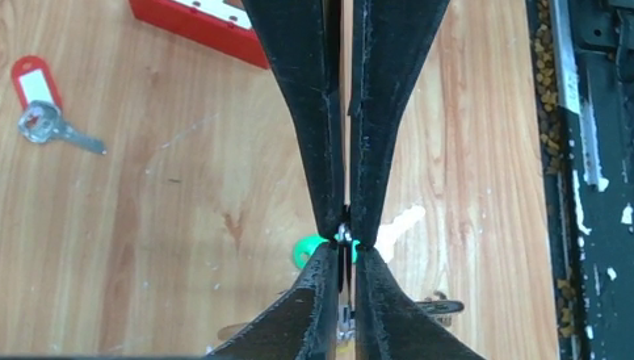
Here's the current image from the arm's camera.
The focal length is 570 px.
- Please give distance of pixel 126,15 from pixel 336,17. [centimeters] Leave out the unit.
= 31.8
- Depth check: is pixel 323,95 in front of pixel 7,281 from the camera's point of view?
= yes
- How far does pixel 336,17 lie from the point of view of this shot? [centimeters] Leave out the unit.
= 10.8
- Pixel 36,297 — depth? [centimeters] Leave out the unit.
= 32.5
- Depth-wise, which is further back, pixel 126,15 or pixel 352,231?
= pixel 126,15
